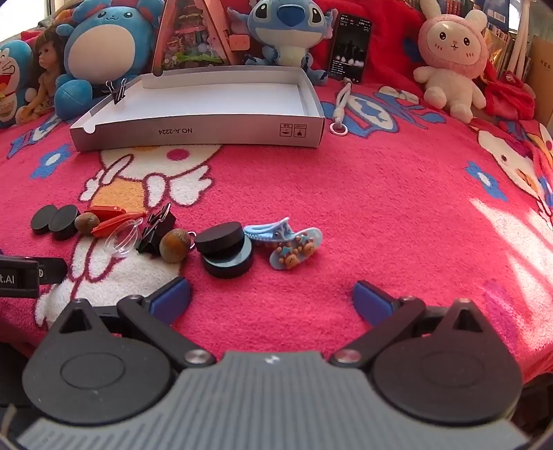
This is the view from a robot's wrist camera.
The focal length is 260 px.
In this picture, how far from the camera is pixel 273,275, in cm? I'd say 16.1 cm.
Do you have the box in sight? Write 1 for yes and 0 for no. 1
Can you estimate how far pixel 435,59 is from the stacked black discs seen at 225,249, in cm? Just about 57.7 cm.
